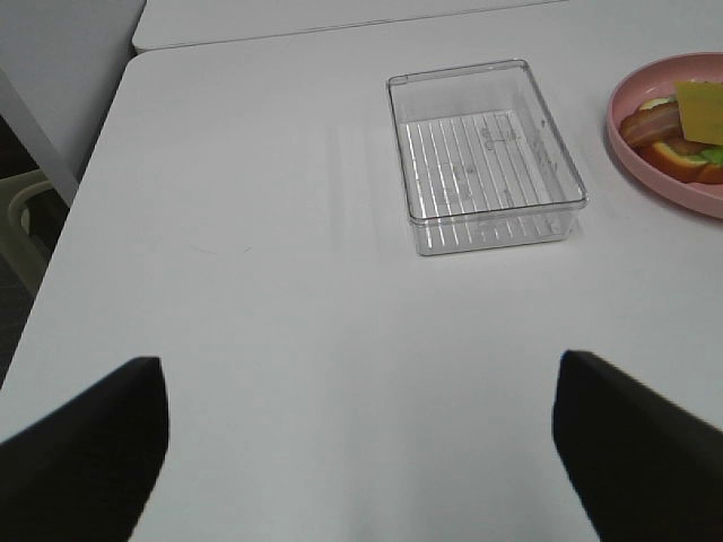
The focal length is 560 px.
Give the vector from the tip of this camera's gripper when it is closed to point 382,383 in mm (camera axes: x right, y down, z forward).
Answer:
(16, 62, 262)

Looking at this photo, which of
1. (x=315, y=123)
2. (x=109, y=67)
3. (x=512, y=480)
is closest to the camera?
(x=512, y=480)

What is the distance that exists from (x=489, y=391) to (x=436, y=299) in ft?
0.265

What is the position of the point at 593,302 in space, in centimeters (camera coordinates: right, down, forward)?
(17.0, 4.1, 40.8)

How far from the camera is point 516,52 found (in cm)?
62.2

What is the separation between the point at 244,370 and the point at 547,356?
8.33 inches

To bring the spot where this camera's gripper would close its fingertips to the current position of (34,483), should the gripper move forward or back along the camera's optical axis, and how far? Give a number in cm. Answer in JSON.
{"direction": "back", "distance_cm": 4.7}

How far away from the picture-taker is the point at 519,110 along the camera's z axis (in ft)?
1.787

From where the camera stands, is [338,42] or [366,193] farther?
[338,42]

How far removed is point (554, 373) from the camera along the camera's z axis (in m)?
0.376

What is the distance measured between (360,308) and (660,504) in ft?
1.122

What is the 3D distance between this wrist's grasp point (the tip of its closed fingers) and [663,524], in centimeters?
5.9

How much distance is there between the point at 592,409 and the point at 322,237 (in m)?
0.379

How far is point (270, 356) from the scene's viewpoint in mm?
405

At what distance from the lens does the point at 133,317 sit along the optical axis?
0.438 meters

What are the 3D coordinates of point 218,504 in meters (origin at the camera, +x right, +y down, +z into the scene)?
(-0.086, 0.157, 0.342)

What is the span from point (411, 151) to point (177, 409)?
0.306 m

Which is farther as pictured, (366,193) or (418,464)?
(366,193)

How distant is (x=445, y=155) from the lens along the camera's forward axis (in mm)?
525

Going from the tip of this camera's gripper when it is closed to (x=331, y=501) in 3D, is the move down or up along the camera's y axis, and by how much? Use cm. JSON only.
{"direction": "down", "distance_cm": 12.1}

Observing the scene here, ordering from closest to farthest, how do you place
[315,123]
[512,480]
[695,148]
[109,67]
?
1. [512,480]
2. [695,148]
3. [315,123]
4. [109,67]

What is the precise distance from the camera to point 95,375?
1.341 ft

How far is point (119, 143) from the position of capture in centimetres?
58.1

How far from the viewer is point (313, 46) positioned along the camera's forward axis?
66.9 centimetres

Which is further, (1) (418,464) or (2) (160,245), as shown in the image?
(2) (160,245)

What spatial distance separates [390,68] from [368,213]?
0.222 metres

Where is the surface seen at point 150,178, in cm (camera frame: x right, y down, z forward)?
(-20.2, -6.5, 54.2)
